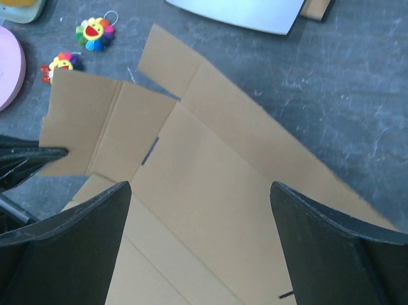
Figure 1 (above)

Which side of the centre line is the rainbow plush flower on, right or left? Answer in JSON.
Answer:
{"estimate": "left"}
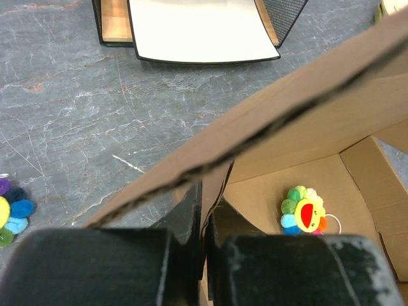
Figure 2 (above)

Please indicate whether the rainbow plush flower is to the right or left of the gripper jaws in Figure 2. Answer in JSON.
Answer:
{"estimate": "right"}
